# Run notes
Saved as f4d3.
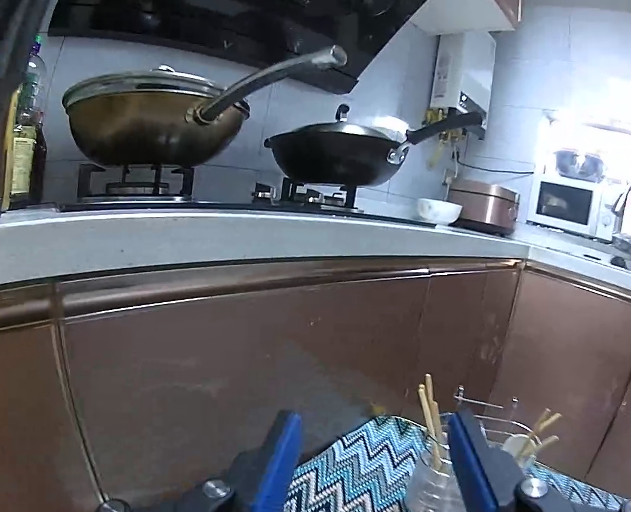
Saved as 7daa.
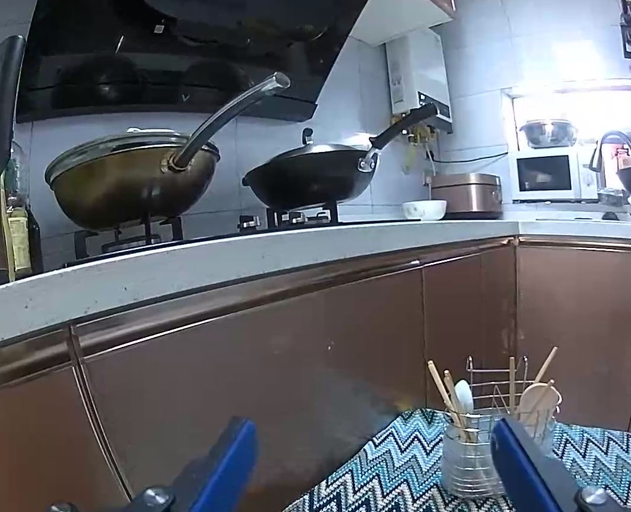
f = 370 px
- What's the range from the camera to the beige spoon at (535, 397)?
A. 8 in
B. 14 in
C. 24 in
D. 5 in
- B
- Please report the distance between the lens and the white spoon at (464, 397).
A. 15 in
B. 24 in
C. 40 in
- A
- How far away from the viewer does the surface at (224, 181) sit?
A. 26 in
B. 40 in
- B
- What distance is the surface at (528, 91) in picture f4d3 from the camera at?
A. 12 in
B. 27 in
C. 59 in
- C
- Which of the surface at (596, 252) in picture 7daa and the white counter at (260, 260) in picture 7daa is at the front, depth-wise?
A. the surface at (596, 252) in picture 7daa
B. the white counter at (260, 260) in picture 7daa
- B
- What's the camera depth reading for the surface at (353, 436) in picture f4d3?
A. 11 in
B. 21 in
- B
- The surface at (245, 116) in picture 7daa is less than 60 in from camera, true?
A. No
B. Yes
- B
